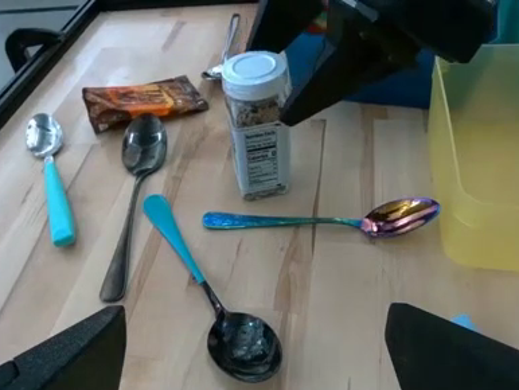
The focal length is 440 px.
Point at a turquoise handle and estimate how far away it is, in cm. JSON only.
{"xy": [155, 206], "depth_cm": 37.1}
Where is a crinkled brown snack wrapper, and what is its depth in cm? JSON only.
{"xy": [167, 98], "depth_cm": 47.0}
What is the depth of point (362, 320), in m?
0.282
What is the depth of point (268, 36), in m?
0.314
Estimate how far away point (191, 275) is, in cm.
32.3
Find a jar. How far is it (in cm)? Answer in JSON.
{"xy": [257, 88], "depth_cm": 28.7}
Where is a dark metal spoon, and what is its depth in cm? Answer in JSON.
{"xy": [143, 145], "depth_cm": 40.0}
